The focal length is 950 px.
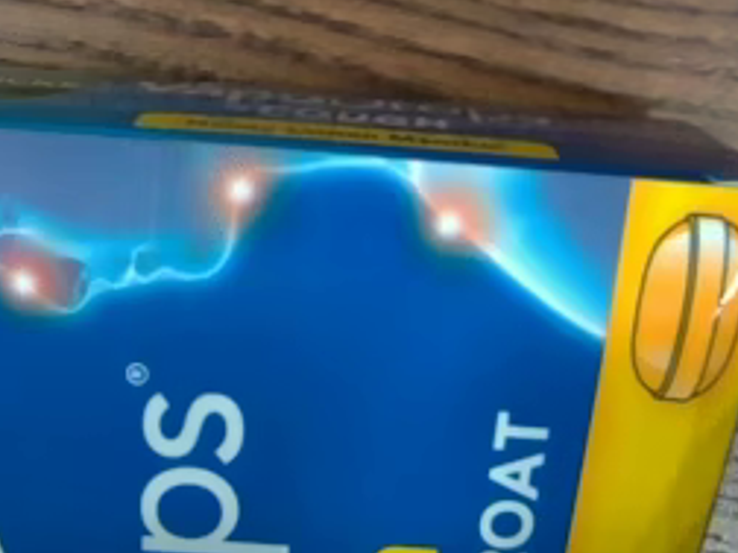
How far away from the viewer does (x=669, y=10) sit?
94 mm

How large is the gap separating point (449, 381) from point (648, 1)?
4.5cm

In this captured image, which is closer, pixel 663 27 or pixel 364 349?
pixel 364 349

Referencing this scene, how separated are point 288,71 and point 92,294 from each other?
0.035 meters

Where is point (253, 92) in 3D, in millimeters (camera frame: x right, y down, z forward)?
(-11, -17, 86)

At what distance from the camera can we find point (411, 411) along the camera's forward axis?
0.239ft

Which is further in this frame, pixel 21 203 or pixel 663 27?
pixel 663 27

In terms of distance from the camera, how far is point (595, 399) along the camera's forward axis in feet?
0.241

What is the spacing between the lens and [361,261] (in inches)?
2.76

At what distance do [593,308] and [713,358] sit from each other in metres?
0.010

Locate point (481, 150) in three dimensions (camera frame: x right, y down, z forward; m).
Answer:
(0.008, -0.009, 0.072)

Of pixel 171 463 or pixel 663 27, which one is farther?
pixel 663 27

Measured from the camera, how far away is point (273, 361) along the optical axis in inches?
2.81

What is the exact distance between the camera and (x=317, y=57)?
9.4 centimetres

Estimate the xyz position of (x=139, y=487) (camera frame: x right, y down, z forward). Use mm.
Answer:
(-18, 17, 73)

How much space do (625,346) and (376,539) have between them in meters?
0.025

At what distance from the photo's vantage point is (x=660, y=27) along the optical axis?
0.094 meters

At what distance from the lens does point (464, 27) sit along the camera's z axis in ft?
0.307

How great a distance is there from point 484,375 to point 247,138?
25 mm

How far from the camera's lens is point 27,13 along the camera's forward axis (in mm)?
92

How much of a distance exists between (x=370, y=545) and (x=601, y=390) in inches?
0.86
